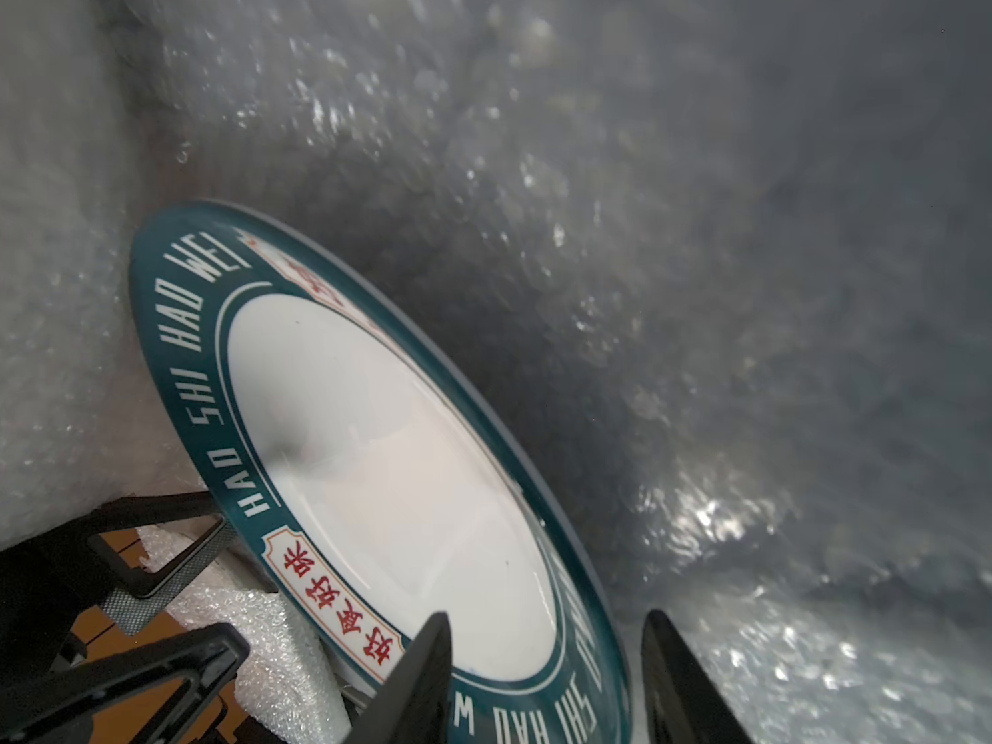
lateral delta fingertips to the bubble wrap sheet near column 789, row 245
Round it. Right: 0.04 meters
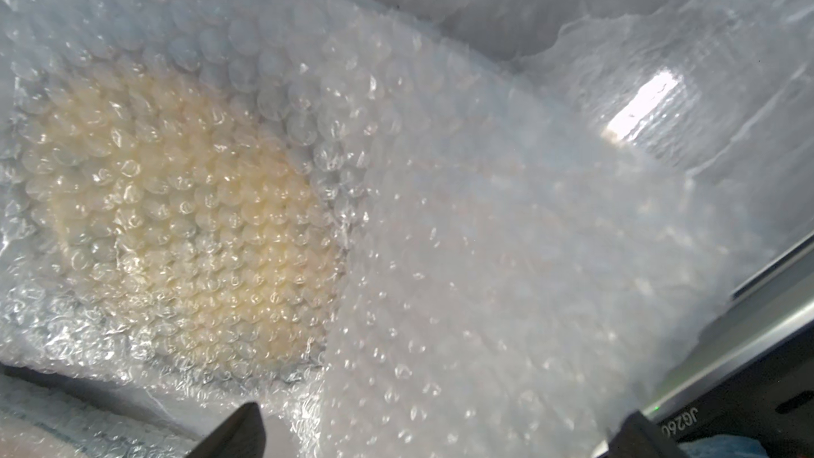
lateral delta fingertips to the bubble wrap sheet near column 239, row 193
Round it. Left: 0.08 meters
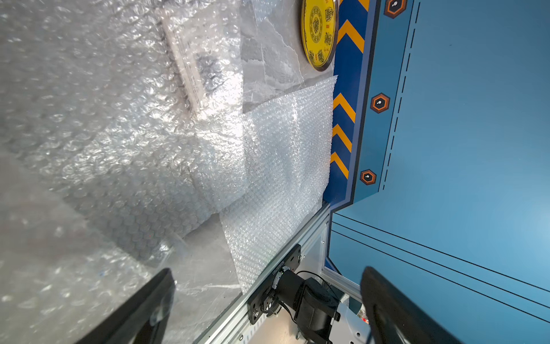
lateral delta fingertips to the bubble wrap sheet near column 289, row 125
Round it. Right: 0.04 meters
